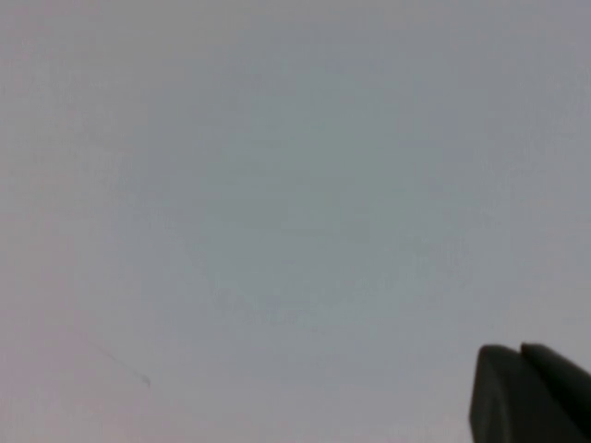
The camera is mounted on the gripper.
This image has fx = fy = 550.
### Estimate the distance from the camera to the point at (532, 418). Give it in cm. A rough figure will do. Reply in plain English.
8 centimetres, roughly.

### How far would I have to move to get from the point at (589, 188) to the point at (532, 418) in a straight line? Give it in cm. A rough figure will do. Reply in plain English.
My estimate is 30 centimetres.

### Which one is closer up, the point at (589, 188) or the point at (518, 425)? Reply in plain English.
The point at (518, 425) is closest.

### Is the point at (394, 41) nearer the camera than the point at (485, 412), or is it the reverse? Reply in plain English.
The point at (485, 412) is the nearer one.

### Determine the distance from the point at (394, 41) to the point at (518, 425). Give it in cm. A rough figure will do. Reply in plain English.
Just about 30 centimetres.

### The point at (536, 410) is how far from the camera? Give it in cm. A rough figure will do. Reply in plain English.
9 centimetres or so.

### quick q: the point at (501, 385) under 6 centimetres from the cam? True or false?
False

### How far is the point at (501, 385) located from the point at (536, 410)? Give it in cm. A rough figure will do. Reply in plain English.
I get 1 centimetre.

